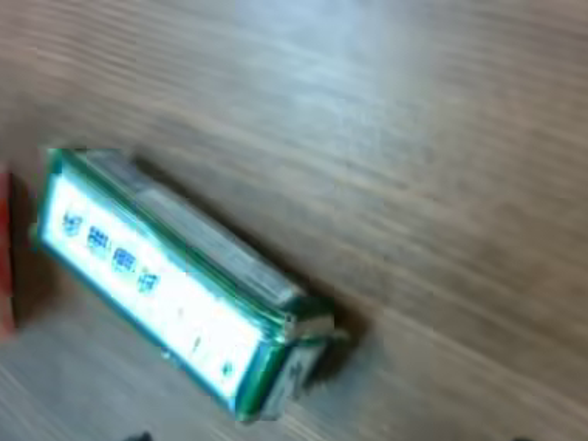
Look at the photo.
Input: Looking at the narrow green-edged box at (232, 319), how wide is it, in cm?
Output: 3.5 cm.
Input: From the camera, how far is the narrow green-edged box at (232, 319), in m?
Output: 0.120 m.
